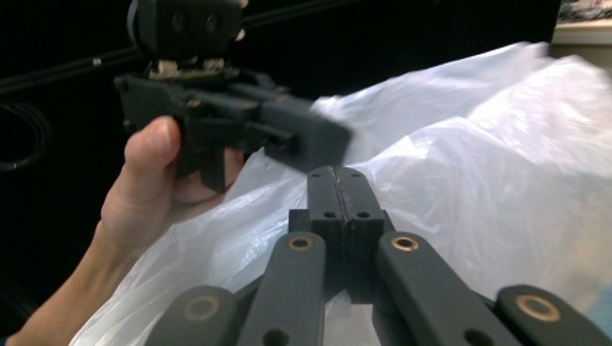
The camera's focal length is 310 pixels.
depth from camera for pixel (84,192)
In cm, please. The depth is 120 cm.
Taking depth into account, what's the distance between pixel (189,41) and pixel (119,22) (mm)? 1133 mm or so.
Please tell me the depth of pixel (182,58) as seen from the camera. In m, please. 0.18 m, roughly.
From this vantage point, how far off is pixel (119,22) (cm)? I'd estimate 106 cm.
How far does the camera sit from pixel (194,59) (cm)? The camera is 18 cm from pixel (194,59).
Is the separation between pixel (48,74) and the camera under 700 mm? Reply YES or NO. NO
